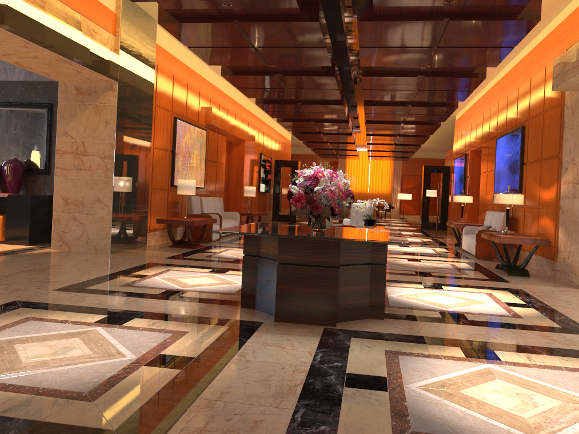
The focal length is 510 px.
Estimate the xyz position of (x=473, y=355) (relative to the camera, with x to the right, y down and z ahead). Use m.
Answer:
(1.29, 0.97, 3.60)

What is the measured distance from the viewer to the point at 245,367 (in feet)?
10.3

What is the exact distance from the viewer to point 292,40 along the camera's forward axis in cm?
713

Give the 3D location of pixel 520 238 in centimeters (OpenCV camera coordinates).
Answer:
(343, 31, 753)

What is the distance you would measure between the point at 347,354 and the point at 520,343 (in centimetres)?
148

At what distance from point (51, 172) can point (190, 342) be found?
7096 millimetres

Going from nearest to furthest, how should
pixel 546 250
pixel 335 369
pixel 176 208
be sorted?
pixel 335 369, pixel 546 250, pixel 176 208

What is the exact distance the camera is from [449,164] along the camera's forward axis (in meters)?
23.0

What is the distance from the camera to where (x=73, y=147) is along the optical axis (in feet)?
26.8

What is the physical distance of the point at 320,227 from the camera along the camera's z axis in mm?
4814

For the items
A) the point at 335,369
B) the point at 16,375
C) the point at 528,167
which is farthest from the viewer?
the point at 528,167

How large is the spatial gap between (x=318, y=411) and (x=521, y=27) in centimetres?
561

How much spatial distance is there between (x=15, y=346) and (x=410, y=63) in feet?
22.5

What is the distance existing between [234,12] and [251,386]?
5062mm

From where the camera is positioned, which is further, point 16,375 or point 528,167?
point 528,167

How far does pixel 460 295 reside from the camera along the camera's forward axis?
5.93 metres

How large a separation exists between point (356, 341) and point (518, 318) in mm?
1958

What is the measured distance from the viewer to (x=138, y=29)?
8.53m

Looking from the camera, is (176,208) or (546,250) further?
(176,208)

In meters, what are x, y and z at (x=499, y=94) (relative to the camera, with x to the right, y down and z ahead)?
(4.86, -2.84, 11.64)

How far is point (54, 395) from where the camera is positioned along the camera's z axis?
8.49 ft

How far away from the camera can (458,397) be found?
2.82 meters

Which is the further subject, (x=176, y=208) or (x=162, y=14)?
(x=176, y=208)
